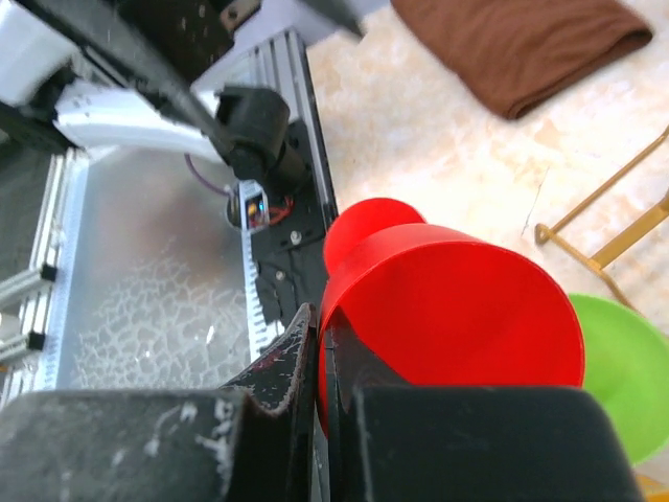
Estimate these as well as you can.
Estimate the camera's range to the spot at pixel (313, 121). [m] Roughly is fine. 0.57
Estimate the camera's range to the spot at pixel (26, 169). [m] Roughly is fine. 2.61
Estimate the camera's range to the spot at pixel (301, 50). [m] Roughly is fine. 0.65
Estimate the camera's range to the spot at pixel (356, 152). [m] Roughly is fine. 0.52
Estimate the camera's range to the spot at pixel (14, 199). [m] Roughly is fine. 2.55
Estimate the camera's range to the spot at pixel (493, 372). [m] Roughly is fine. 0.15
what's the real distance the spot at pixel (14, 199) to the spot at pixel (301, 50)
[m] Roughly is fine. 2.72
